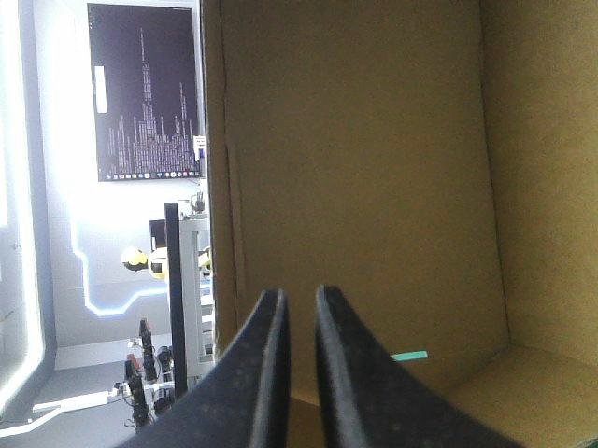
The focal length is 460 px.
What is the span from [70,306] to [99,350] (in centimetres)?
51.0

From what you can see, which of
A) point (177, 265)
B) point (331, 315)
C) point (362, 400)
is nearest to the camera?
point (362, 400)

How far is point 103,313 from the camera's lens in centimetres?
454.1

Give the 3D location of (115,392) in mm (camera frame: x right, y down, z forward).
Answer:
(-726, 776, 1885)

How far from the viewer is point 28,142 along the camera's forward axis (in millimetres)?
4224

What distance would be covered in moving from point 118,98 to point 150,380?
3.213m

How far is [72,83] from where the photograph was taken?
4389 mm

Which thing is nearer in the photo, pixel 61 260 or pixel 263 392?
pixel 263 392

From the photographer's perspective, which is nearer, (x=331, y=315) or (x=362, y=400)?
(x=362, y=400)

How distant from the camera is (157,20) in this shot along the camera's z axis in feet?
14.938

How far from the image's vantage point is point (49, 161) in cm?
437.4

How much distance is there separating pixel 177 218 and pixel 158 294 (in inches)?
125.75

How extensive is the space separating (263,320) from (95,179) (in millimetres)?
4774

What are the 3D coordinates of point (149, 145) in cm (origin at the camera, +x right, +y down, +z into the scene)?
(-142.9, -54.9, 453.5)

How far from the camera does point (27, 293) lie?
13.705 ft

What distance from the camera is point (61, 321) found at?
14.639ft

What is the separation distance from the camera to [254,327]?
0.095 m
